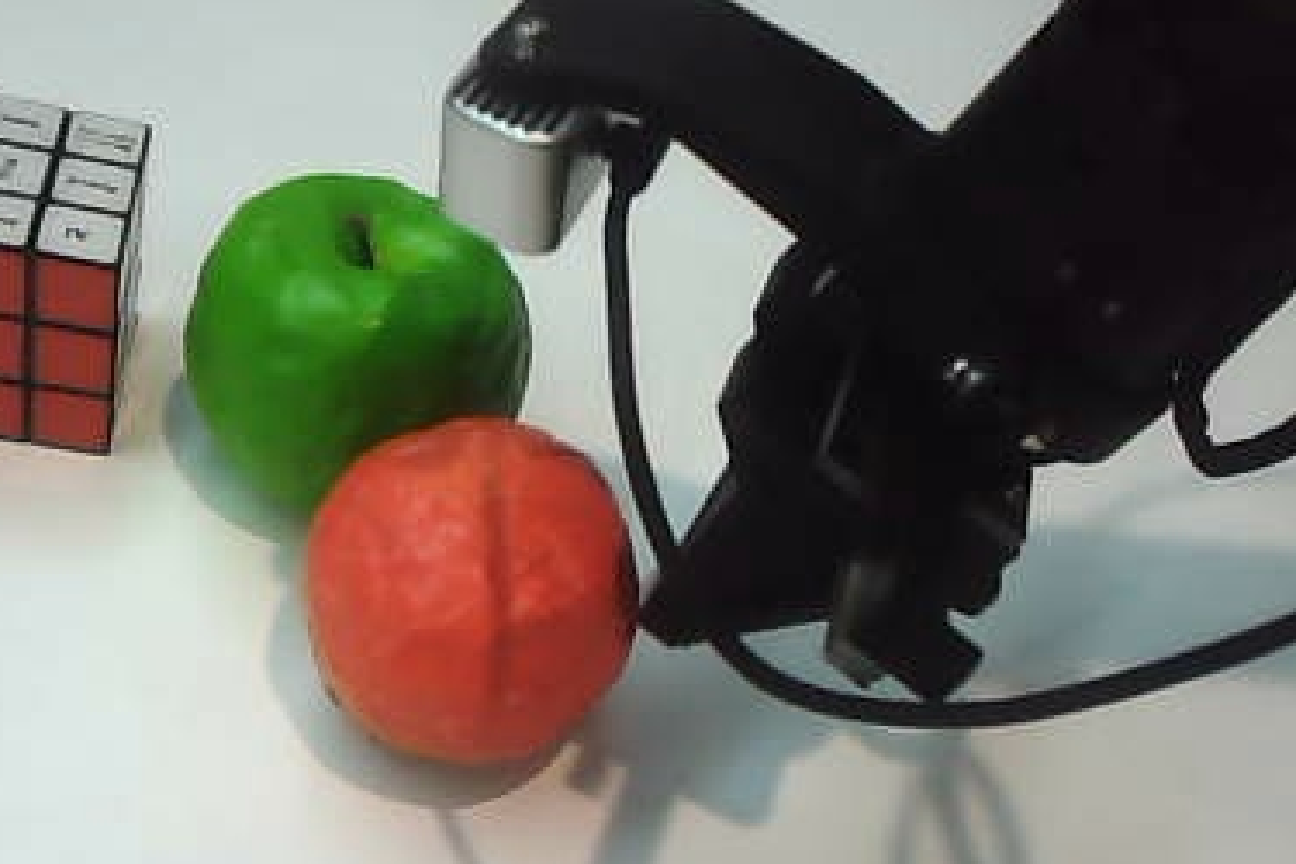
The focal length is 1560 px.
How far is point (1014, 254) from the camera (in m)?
0.24
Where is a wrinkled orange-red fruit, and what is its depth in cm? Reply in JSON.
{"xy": [471, 575], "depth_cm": 29.9}
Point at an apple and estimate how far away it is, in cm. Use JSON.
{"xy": [357, 323], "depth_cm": 33.6}
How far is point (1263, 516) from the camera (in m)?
0.49
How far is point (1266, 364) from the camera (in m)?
0.54
